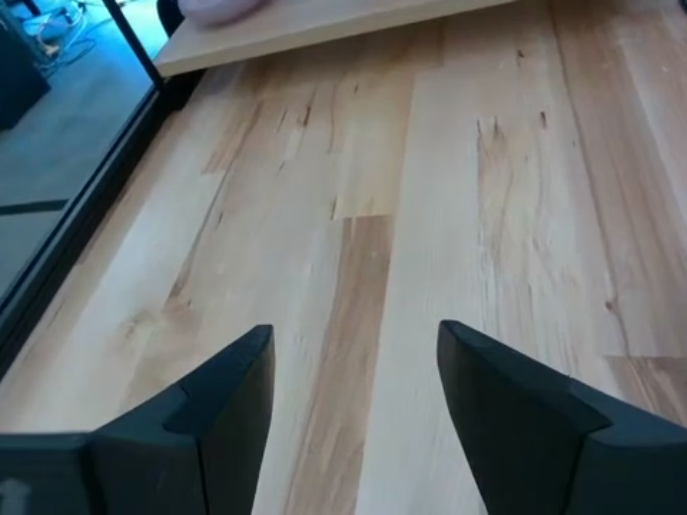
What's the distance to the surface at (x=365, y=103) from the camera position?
0.346 m

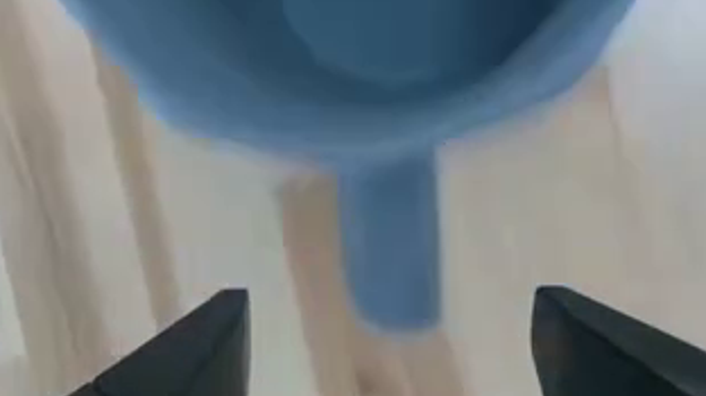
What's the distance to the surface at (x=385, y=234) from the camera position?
0.194 m

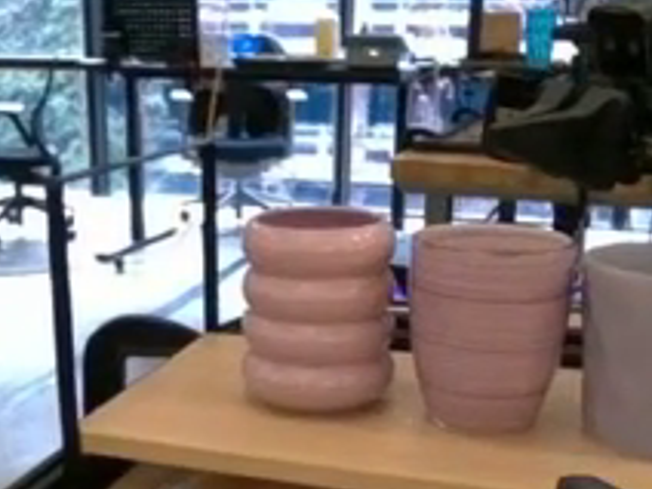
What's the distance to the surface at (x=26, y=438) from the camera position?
2.585 m

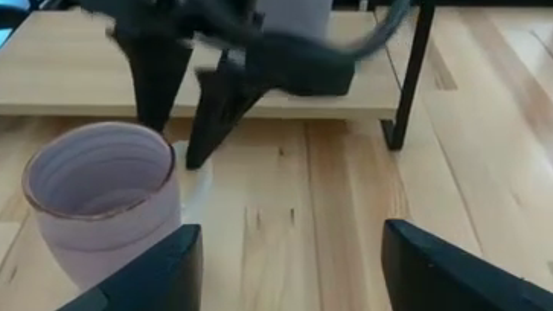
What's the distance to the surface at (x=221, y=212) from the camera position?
0.392 m

